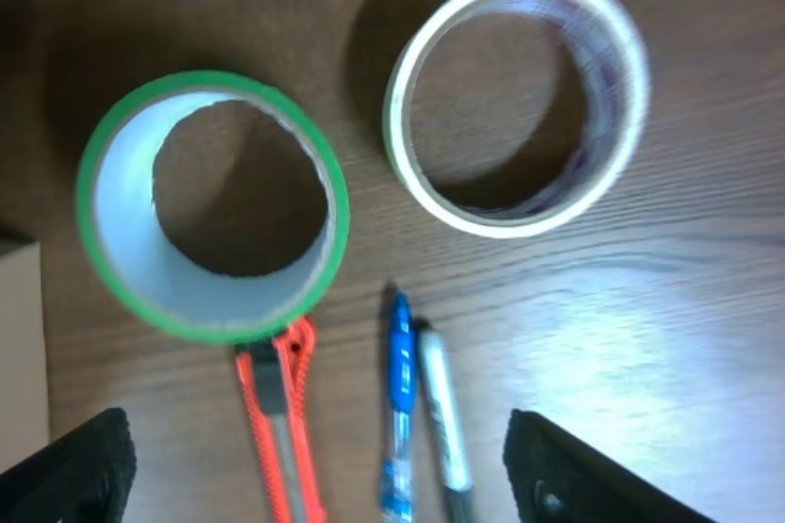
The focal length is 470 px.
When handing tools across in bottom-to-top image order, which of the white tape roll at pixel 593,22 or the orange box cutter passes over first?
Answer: The orange box cutter
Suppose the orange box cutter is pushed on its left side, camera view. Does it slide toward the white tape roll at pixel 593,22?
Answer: Yes
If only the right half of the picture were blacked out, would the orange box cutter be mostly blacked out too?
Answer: No
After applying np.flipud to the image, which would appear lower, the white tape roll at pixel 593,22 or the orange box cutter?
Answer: The white tape roll
